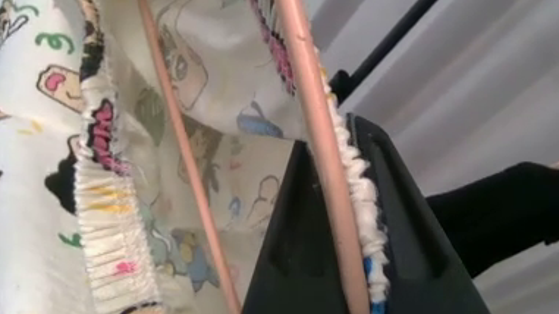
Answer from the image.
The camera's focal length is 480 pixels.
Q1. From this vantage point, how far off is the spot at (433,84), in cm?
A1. 127.0 cm

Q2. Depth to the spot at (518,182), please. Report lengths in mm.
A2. 619 mm

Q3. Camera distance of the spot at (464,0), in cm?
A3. 113.6 cm

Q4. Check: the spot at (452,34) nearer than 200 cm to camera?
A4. Yes

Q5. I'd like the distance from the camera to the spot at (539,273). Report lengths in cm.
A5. 110.8 cm

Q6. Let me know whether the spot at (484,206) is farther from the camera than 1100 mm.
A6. No

